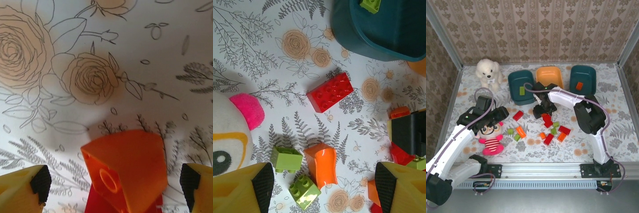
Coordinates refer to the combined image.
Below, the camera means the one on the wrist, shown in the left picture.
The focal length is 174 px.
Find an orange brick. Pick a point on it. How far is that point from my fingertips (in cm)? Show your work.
Where the fingertips would meet: at (115, 172), depth ≈ 9.3 cm
Orange brick: at (125, 164), depth ≈ 7.4 cm
Forward = object depth - fingertip depth = 7.4 - 9.3 = -1.9 cm
Right of the fingertips ≈ 0.4 cm
Down from the fingertips ≈ -1.1 cm
Straight-line distance = √(forward² + right² + down²) = √((-1.9)² + 0.4² + (-1.1)²) = 2.2 cm
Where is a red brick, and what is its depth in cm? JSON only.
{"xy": [103, 205], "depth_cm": 9.3}
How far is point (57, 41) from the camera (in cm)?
8.2
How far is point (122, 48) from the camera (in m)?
0.08
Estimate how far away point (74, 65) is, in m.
0.09
